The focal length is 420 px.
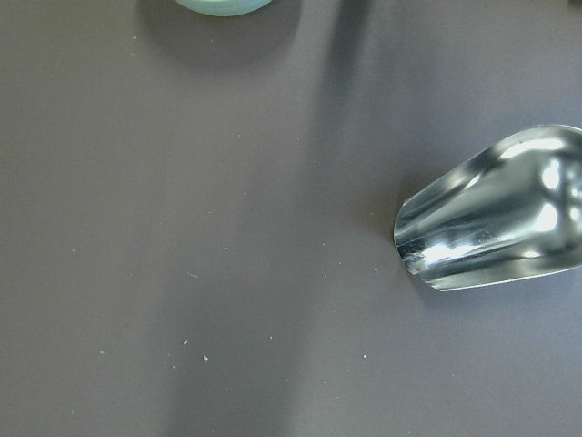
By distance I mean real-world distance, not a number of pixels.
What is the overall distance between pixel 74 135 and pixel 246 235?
163 mm

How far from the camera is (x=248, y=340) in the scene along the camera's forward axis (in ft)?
1.043

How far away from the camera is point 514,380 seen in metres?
0.306

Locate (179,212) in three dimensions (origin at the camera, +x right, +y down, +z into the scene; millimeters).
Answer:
(-88, -4, 330)

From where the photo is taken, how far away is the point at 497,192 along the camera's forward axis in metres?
0.298

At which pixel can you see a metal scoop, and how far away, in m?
(496,228), 0.298 m

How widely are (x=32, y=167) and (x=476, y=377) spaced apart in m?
0.380

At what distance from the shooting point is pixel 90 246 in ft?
1.084

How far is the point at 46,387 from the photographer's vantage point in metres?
0.322

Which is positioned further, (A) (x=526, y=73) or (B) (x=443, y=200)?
(A) (x=526, y=73)

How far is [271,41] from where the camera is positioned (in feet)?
1.114

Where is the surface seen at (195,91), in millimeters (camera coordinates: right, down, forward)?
(-77, -101, 338)

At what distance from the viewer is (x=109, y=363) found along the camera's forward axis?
1.054 feet

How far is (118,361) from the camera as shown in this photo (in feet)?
1.054

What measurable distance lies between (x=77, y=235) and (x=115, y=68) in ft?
0.454

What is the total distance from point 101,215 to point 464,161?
0.940 feet

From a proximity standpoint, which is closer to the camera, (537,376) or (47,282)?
(537,376)
